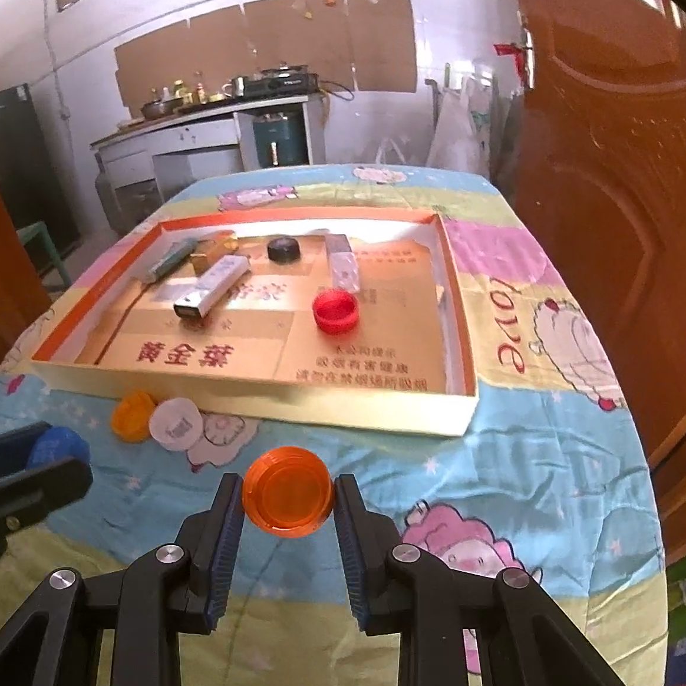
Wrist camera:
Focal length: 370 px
Q1. Would the orange cap located at <286, 487> lead if the orange cap located at <286, 487> and the black cap located at <283, 248> got reeled in toward the camera together?
1. yes 2. no
A1. 1

Q2. Suppose you list the objects from nearest to farthest relative to the camera. Is the red cap located at <335, 309> listed earlier than the orange cap located at <286, 487>?
1. no 2. yes
A2. 1

Q3. Suppose you tipped the photo onto its side so its top edge faced right. Which of the orange cap located at <286, 487> or the red cap located at <335, 309> would sit nearer the left edge?
1. the orange cap 2. the red cap
A3. 1

